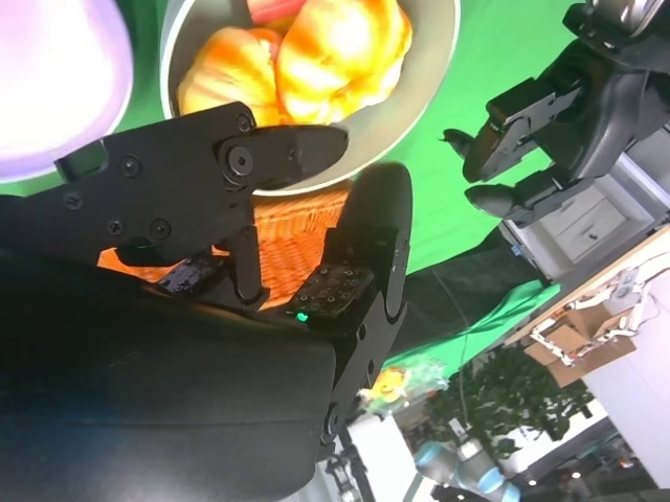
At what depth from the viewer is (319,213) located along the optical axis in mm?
518

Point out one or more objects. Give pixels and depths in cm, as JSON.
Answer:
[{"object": "rolls", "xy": [326, 47], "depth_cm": 25.9}]

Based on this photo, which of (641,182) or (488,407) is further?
(488,407)

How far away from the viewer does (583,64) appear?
243 mm

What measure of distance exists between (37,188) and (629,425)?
2.793 metres

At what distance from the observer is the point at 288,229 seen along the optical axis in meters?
0.521

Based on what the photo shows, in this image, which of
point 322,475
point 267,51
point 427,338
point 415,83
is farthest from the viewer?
point 322,475

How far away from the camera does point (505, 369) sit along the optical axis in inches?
161.51

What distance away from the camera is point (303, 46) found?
0.258m

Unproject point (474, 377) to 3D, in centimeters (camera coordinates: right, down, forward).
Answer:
(135.5, 126.6, 404.4)

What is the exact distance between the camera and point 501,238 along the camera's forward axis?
50.23 inches

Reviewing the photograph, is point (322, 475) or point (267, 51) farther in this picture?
point (322, 475)

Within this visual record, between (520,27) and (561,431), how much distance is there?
4469mm

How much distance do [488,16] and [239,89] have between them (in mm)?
280

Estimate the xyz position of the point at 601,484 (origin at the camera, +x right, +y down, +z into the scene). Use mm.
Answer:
(2735, 2446, 4198)

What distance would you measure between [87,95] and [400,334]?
0.911 metres

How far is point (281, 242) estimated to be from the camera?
20.70 inches

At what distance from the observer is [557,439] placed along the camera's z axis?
154.51 inches
